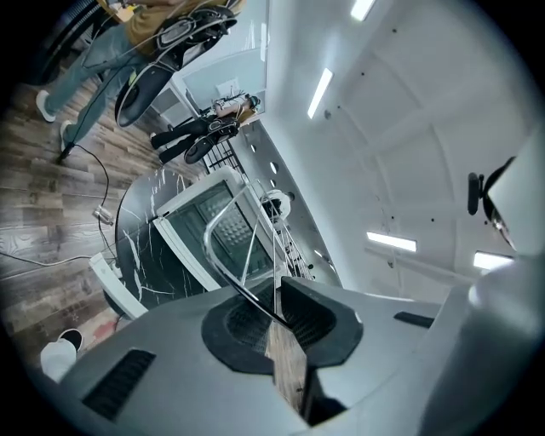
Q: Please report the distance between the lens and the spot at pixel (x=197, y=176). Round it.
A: Approximately 9 ft
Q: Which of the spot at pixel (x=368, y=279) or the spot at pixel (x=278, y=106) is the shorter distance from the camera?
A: The spot at pixel (x=278, y=106)
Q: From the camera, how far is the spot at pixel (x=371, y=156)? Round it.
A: Approximately 8 ft
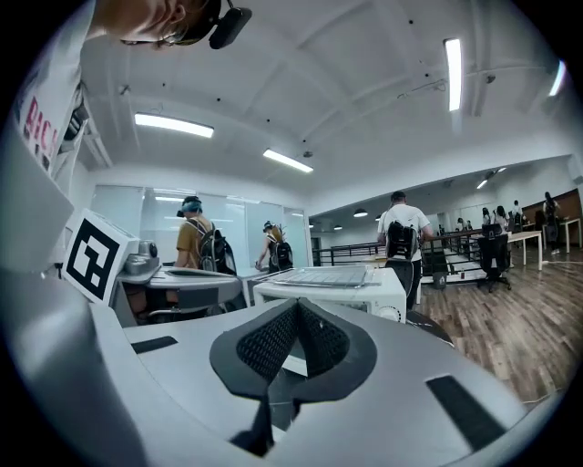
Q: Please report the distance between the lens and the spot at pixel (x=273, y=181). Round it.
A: Approximately 13 ft
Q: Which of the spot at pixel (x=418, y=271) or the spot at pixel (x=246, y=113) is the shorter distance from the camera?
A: The spot at pixel (x=418, y=271)
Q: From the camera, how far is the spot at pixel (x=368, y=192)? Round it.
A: Approximately 10 ft
